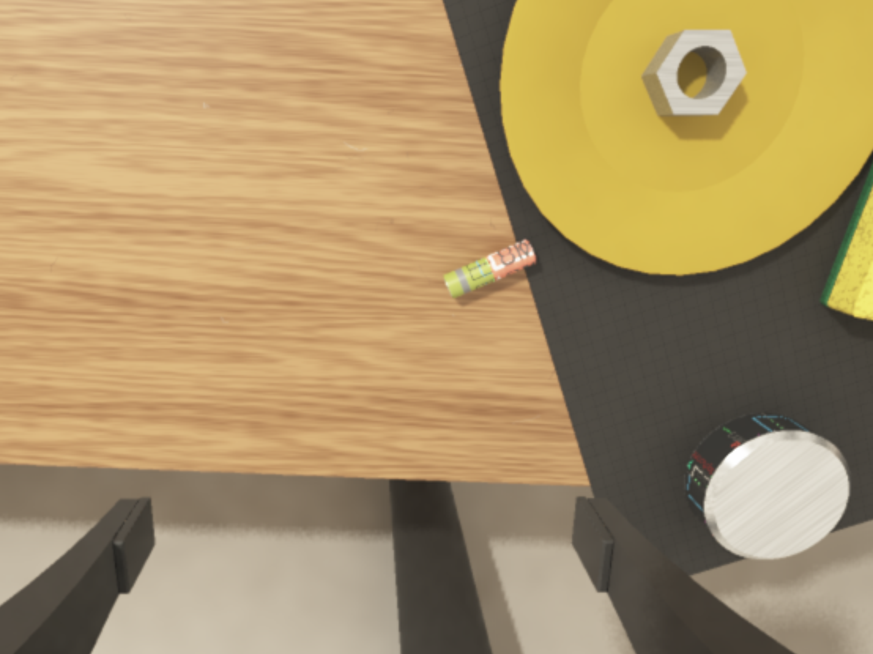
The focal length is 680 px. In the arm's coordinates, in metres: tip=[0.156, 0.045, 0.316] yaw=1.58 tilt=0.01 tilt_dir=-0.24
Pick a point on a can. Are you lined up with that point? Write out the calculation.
Can: pixel (766, 486)
Where the gripper would land: (365, 285)
Offset right in the picture ≈ 0.231 m
Offset up in the picture ≈ -0.110 m
Picture right, in the arm's axes = (cos(yaw), sin(yaw)) = (cos(1.58), sin(1.58)) = (-0.009, 1.000)
Picture up, in the arm's axes = (-sin(yaw), cos(yaw)) = (-1.000, -0.009)
Move = offset right × picture right + offset up × picture up = 0.231 × (-0.009, 1.000) + (-0.110) × (-1.000, -0.009) = (0.108, 0.232) m
New position = tip + move = (0.156, 0.045) + (0.108, 0.232) = (0.264, 0.277) m
Distance to move = √(0.108² + 0.232²) = 0.256 m
Lined up (within 0.02 m)? 0.256 ≥ 0.02, so no
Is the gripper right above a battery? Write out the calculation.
Battery: pixel (490, 268)
Where the gripper would land: (365, 285)
Offset right in the picture ≈ 0.069 m
Offset up in the picture ≈ 0.012 m
Picture right, in the arm's axes = (cos(yaw), sin(yaw)) = (cos(1.58), sin(1.58)) = (-0.009, 1.000)
Picture up, in the arm's axes = (-sin(yaw), cos(yaw)) = (-1.000, -0.009)
Move = offset right × picture right + offset up × picture up = 0.069 × (-0.009, 1.000) + 0.012 × (-1.000, -0.009) = (-0.013, 0.069) m
New position = tip + move = (0.156, 0.045) + (-0.013, 0.069) = (0.143, 0.114) m
Distance to move = √((-0.013)² + 0.069²) = 0.070 m
Lined up (within 0.02 m)? 0.070 ≥ 0.02, so no
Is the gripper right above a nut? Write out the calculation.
Nut: pixel (717, 74)
Where the gripper would land: (365, 285)
Offset right in the picture ≈ 0.178 m
Offset up in the picture ≈ 0.111 m
Picture right, in the arm's axes = (cos(yaw), sin(yaw)) = (cos(1.58), sin(1.58)) = (-0.009, 1.000)
Picture up, in the arm's axes = (-sin(yaw), cos(yaw)) = (-1.000, -0.009)
Move = offset right × picture right + offset up × picture up = 0.178 × (-0.009, 1.000) + 0.111 × (-1.000, -0.009) = (-0.113, 0.177) m
New position = tip + move = (0.156, 0.045) + (-0.113, 0.177) = (0.043, 0.222) m
Distance to move = √((-0.113)² + 0.177²) = 0.210 m
Lined up (within 0.02 m)? 0.210 ≥ 0.02, so no
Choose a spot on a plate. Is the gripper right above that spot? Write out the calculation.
Plate: pixel (687, 166)
Where the gripper would land: (365, 285)
Offset right in the picture ≈ 0.175 m
Offset up in the picture ≈ 0.066 m
Picture right, in the arm's axes = (cos(yaw), sin(yaw)) = (cos(1.58), sin(1.58)) = (-0.009, 1.000)
Picture up, in the arm's axes = (-sin(yaw), cos(yaw)) = (-1.000, -0.009)
Move = offset right × picture right + offset up × picture up = 0.175 × (-0.009, 1.000) + 0.066 × (-1.000, -0.009) = (-0.068, 0.174) m
New position = tip + move = (0.156, 0.045) + (-0.068, 0.174) = (0.088, 0.219) m
Distance to move = √((-0.068)² + 0.174²) = 0.187 m
Lined up (within 0.02 m)? 0.187 ≥ 0.02, so no
